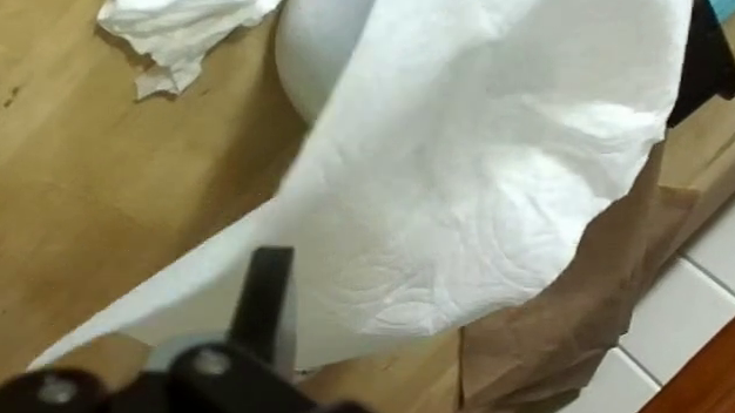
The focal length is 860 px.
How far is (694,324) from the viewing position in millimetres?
622

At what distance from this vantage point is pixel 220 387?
11.0cm

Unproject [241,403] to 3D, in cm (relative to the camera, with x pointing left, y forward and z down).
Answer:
(1.6, 10.6, 2.4)

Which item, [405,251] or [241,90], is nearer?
[405,251]

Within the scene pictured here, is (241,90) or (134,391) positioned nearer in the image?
(134,391)

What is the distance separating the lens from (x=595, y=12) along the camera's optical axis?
0.286 meters

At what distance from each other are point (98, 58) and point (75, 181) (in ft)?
0.175

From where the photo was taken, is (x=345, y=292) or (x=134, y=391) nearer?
(x=134, y=391)

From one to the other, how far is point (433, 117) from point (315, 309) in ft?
0.274

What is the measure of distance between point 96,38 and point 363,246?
12.6cm

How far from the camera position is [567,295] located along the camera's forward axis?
535mm

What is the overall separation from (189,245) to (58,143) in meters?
0.080

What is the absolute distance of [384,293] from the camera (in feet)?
1.043

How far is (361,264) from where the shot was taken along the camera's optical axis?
1.011 ft

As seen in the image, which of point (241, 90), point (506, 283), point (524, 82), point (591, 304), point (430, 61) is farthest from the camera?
point (591, 304)

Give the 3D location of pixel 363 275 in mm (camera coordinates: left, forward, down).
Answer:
(2, 310, 25)

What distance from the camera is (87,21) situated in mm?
311

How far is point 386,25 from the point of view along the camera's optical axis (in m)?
0.261

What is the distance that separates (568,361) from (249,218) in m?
0.353

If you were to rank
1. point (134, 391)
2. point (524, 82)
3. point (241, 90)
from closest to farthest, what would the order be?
point (134, 391)
point (524, 82)
point (241, 90)

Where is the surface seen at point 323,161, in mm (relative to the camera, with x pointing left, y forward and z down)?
(14, 276, -15)

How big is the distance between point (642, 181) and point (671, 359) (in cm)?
17.0

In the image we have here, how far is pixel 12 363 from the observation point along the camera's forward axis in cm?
37.5
